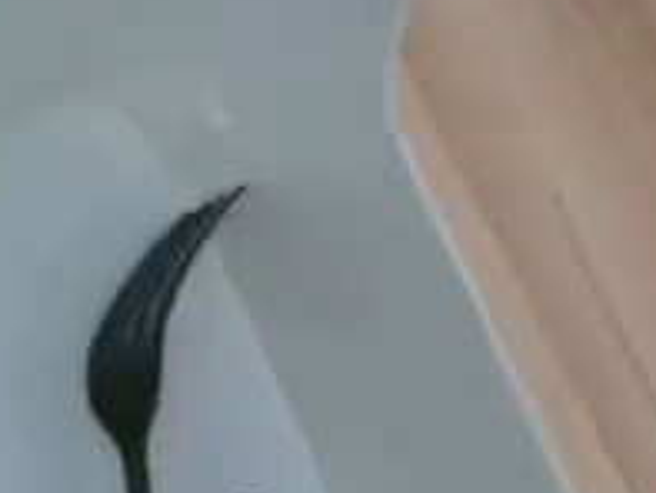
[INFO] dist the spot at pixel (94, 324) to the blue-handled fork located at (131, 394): 1.6 centimetres
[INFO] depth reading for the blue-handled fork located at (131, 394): 20.3 centimetres
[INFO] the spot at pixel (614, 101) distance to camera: 32.3 centimetres
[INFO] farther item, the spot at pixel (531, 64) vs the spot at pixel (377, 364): the spot at pixel (531, 64)
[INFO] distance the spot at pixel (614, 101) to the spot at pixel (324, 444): 14.6 centimetres
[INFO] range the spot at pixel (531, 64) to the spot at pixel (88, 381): 16.1 centimetres
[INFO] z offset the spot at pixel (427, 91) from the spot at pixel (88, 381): 8.5 centimetres
